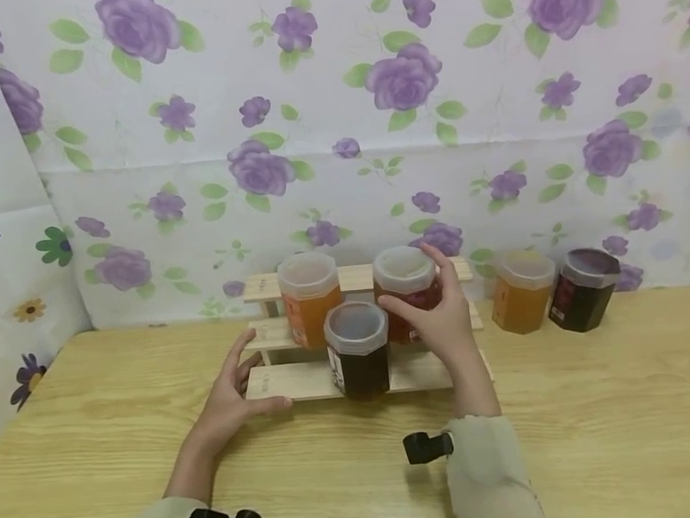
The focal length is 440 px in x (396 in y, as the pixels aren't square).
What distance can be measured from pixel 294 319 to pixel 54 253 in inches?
14.48

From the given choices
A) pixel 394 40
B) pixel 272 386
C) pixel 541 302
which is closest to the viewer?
pixel 394 40

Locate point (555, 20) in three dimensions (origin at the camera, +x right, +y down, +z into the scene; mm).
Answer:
(230, -289, 463)

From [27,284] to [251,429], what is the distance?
38.1 centimetres

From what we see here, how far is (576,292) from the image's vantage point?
1.934 ft

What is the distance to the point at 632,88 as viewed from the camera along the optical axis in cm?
52.0

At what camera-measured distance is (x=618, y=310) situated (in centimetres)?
66.2

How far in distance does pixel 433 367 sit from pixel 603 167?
1.223 ft

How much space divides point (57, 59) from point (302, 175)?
0.978ft

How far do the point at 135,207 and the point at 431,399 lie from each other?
471 mm

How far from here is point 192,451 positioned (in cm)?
46.2

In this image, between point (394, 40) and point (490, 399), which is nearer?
point (490, 399)

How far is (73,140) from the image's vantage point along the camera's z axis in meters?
0.510

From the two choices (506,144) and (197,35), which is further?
(506,144)

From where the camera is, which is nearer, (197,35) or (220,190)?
(197,35)

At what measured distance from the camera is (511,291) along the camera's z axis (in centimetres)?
59.3

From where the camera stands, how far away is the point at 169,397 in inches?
23.50

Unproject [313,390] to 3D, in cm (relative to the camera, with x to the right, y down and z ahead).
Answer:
(-3.8, 17.6, 53.9)

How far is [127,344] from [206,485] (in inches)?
12.31

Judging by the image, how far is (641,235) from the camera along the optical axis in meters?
0.645

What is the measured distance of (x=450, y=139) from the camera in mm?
546

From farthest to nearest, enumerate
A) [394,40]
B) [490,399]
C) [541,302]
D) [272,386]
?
[541,302] → [272,386] → [394,40] → [490,399]

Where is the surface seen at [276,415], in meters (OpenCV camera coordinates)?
(-0.085, 0.216, 0.556)
